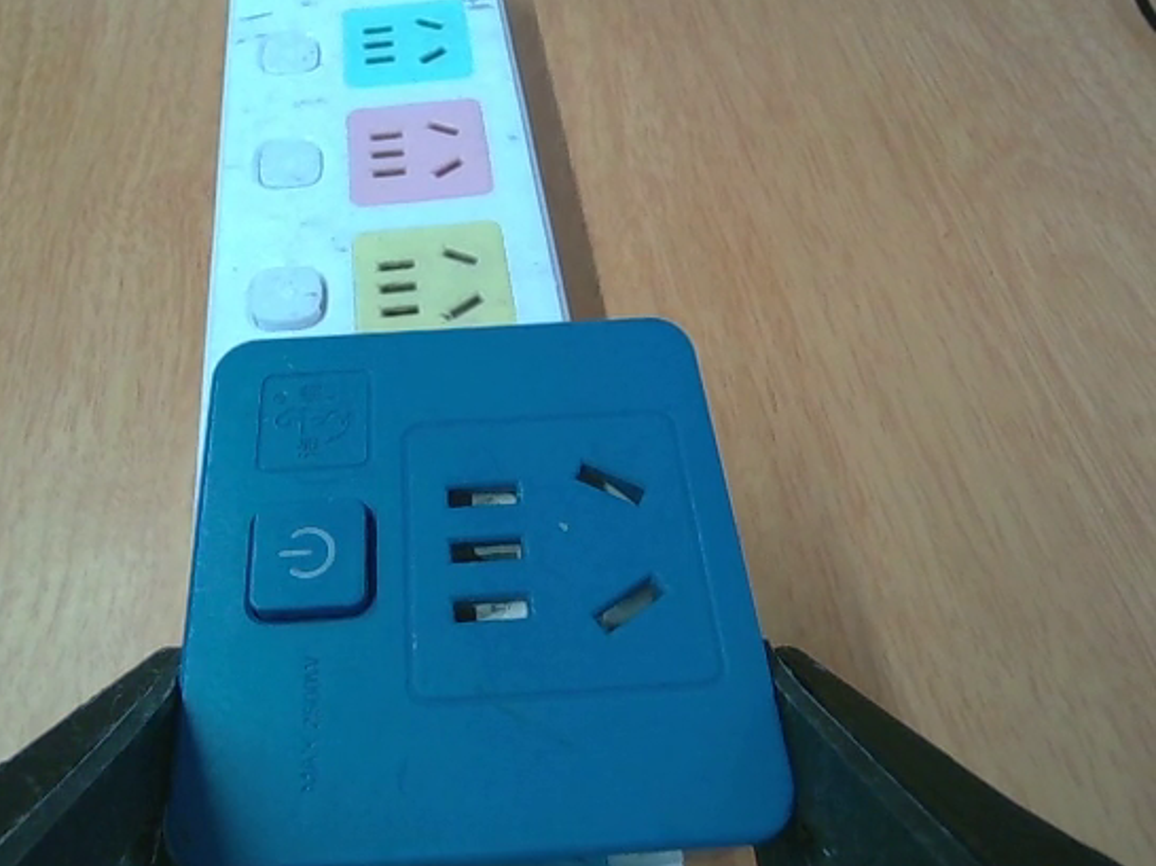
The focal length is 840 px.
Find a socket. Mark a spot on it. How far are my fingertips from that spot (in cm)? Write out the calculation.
Where the fingertips would meet: pixel (477, 695), depth ≈ 9.5 cm
Socket: pixel (424, 278), depth ≈ 18.2 cm
Ahead = object depth - fingertip depth = 18.2 - 9.5 = 8.7 cm
Right of the fingertips ≈ -1.1 cm
Down from the fingertips ≈ -6.0 cm
Straight-line distance = √(ahead² + right² + down²) = √(8.7² + (-1.1)² + (-6.0)²) = 10.6 cm
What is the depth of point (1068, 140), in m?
0.243
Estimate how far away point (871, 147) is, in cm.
24.3
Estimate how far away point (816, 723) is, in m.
0.075
